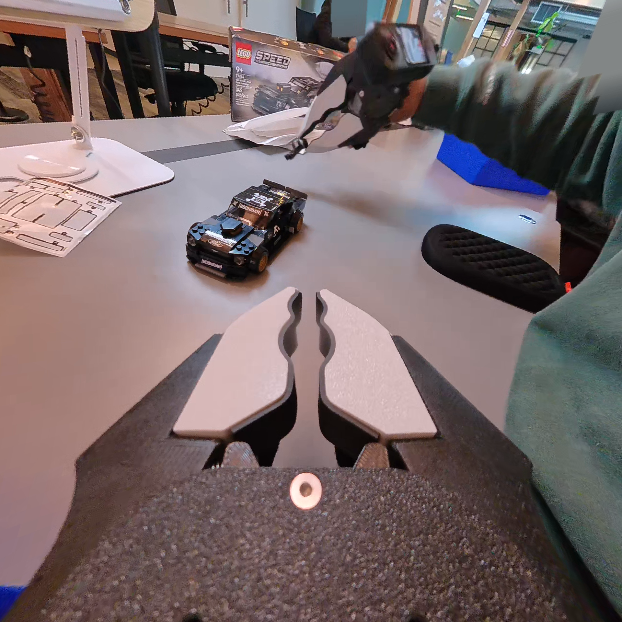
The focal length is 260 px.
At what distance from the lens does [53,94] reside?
114.0 cm

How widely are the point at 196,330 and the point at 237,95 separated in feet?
1.967

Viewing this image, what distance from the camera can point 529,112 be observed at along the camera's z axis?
1.092 ft

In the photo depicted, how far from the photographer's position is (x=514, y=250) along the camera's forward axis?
0.375 meters

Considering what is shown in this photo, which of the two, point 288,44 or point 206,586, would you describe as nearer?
point 206,586

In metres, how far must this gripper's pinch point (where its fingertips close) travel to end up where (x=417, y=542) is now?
0.113

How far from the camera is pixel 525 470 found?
0.497ft

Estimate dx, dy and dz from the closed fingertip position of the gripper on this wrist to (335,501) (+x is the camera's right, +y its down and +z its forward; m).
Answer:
(0.006, 0.044, -0.096)

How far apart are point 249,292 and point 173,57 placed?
216.9cm

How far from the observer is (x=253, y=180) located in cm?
41.6

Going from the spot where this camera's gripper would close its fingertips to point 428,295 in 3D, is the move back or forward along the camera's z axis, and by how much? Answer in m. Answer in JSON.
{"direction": "forward", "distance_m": 0.157}

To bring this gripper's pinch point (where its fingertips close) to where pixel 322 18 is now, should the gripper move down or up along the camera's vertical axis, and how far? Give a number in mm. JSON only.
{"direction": "up", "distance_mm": 2950}

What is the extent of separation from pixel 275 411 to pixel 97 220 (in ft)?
1.062

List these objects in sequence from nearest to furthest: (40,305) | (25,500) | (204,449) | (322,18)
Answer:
(204,449) → (25,500) → (40,305) → (322,18)

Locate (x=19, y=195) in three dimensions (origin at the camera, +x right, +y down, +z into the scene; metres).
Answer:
(-0.286, -0.113, 0.256)

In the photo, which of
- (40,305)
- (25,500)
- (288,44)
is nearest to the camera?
(25,500)

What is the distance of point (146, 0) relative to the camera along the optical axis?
30.4 centimetres

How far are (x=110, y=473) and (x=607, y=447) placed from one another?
248 mm

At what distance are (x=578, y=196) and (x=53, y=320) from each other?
2.007ft

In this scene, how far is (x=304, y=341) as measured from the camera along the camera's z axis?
22.4 centimetres

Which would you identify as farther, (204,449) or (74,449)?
(74,449)

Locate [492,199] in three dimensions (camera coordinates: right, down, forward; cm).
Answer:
(40.3, -24.8, 58.0)

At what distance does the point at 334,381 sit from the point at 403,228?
0.384m

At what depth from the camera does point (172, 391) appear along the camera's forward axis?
0.072 meters

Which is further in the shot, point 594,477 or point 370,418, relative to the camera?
point 594,477

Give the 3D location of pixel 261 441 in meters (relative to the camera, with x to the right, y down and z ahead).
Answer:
(-0.013, 0.035, 0.069)

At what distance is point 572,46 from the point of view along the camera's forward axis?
15.331 feet
